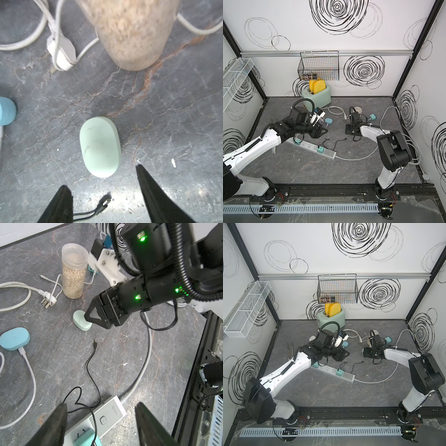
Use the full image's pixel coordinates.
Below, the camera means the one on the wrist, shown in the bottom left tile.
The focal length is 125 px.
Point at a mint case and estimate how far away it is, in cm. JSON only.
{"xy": [80, 322], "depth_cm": 35.5}
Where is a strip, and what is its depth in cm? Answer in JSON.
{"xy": [109, 414], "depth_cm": 26.6}
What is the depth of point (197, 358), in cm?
42.9
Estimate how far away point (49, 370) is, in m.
0.299
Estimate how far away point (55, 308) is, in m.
0.367
